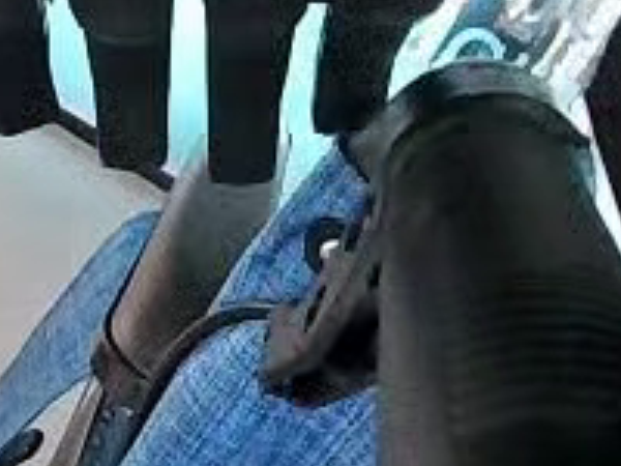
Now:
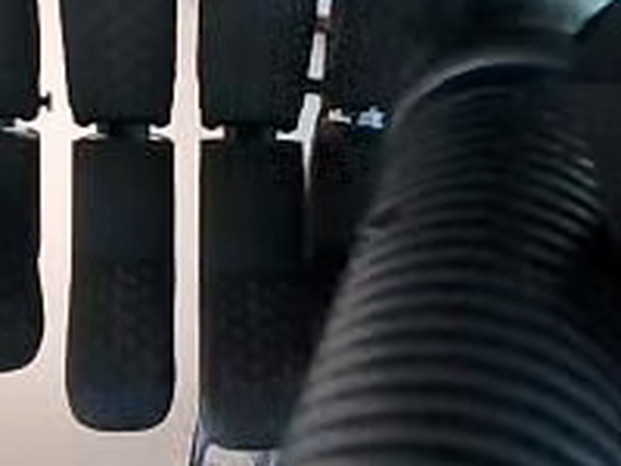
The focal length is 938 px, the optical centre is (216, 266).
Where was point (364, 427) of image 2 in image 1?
on the gripper
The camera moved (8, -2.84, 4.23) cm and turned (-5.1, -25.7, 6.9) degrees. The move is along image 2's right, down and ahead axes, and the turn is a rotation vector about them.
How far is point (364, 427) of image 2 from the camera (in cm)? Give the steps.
In image 1: it moves with the camera, so can't triangulate
Depth ≈ 5.1 cm
